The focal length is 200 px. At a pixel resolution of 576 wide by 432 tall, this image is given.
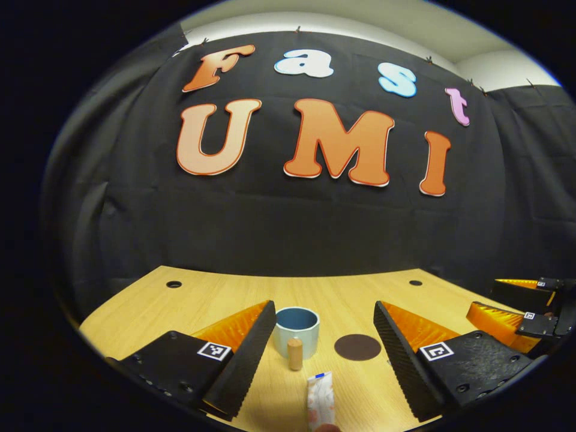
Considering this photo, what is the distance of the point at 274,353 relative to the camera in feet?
0.835

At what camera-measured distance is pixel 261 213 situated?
0.671 metres

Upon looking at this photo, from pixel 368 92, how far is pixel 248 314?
2.795 feet

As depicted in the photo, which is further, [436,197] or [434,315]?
[436,197]

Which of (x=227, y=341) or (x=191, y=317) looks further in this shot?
(x=191, y=317)

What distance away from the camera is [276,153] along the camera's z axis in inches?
24.64

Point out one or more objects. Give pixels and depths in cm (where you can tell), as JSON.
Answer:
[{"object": "toothpaste", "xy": [321, 402]}, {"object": "blue cup", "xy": [296, 328]}, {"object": "wooden desktop", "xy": [207, 297], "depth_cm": 44.6}, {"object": "dark round coaster", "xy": [357, 347], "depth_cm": 25.7}]

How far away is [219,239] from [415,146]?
34.30 inches

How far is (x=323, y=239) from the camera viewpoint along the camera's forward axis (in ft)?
2.244

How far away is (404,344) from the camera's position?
0.064m

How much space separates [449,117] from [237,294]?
1.196 metres

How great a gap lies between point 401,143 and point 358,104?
23.8 cm

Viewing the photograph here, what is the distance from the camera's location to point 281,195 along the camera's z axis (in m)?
0.657

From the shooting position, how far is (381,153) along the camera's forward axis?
1.992 ft

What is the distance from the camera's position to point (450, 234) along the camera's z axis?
0.657 metres

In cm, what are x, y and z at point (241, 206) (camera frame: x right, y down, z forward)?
(-16.5, -4.0, 66.6)

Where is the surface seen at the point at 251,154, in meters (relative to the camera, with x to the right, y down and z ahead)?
(-0.132, -0.239, 0.628)

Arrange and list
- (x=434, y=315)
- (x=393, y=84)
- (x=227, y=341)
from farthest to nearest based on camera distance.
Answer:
(x=393, y=84) > (x=434, y=315) > (x=227, y=341)
